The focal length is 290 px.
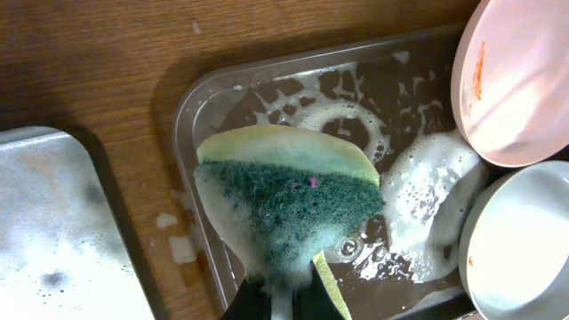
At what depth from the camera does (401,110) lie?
25.6cm

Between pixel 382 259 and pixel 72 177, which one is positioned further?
pixel 382 259

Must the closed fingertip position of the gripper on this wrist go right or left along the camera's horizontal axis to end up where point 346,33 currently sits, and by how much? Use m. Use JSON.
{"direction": "right", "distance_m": 0.050}

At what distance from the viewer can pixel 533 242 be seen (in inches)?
13.08

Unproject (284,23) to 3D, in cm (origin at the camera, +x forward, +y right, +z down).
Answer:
(21.9, -0.1, -10.4)

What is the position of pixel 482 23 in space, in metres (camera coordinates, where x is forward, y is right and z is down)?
(0.231, 0.159, -0.111)

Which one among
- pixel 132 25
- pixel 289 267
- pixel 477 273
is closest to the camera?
pixel 289 267

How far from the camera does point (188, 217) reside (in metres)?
0.234

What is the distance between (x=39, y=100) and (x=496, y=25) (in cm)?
35.4

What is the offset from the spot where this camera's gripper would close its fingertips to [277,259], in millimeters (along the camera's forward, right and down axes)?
(-21, -1, -8)

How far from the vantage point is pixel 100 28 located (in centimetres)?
19.1

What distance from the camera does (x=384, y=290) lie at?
298 millimetres

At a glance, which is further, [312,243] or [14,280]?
[14,280]

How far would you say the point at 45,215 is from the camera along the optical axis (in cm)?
20.4

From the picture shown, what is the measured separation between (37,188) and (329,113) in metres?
0.221

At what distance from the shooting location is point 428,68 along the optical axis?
9.96 inches

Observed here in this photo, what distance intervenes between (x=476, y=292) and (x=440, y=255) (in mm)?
59

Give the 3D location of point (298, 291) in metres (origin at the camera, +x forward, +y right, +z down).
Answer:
(0.065, 0.003, 0.029)

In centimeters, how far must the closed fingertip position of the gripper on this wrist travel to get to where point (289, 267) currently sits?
2.3

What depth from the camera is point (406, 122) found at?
0.854 feet

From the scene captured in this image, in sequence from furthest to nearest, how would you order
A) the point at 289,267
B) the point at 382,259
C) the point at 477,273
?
the point at 477,273
the point at 382,259
the point at 289,267

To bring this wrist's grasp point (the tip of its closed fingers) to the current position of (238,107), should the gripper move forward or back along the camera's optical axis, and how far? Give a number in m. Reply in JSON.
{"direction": "forward", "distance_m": 0.127}

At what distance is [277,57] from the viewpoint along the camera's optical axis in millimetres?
219

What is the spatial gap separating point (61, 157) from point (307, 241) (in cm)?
20.3

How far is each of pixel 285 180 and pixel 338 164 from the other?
0.017m

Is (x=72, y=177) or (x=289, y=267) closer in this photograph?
(x=289, y=267)

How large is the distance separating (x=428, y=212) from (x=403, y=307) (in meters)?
0.109
